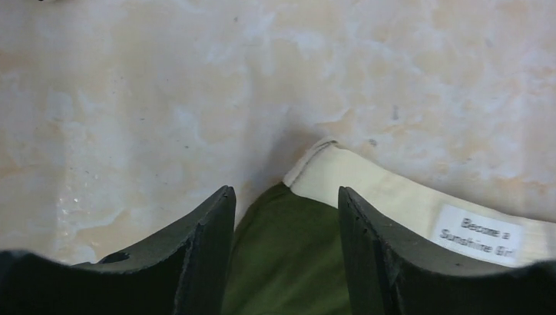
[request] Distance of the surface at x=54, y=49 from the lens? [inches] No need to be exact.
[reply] 7 in.
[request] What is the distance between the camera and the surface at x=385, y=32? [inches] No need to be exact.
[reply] 8 in.
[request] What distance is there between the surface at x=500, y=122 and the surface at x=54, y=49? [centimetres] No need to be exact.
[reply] 29 cm.
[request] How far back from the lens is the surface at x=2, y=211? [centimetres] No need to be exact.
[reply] 18 cm.
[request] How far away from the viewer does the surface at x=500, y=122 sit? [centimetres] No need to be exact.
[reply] 24 cm.
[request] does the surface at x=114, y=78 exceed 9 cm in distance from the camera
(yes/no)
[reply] Yes.
